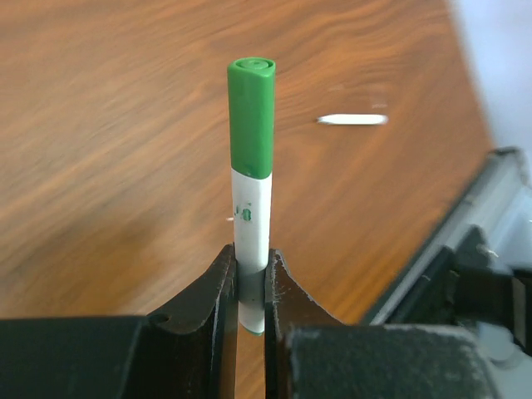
The span of the green cap from edge to edge is 0.012 m.
The real-world length of the green cap comes to approximately 0.032 m.
From the viewpoint of this photo, the green cap is 0.077 m away.
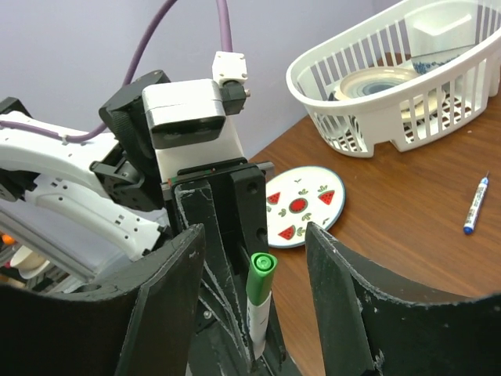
From the viewpoint of this photo, the green cap is 0.137 m away.
